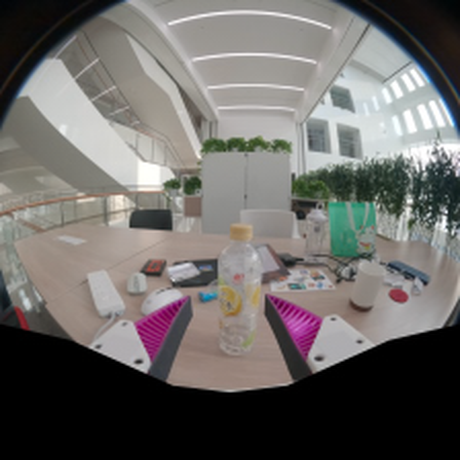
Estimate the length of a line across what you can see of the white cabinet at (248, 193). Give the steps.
Physical span ≈ 154.0 cm
Edge pixels: (204, 193), (290, 193)
Span in pixels = 290 - 204 = 86 px
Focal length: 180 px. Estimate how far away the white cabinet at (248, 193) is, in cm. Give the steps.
Distance = focal length * physical span / span in pixels = 180 * 154.0 / 86 = 322.3 cm
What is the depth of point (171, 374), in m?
0.200
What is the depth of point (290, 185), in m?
2.950
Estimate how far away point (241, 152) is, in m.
2.997
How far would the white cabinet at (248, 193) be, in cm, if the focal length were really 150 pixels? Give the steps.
Distance = focal length * physical span / span in pixels = 150 * 154.0 / 86 = 268.6 cm
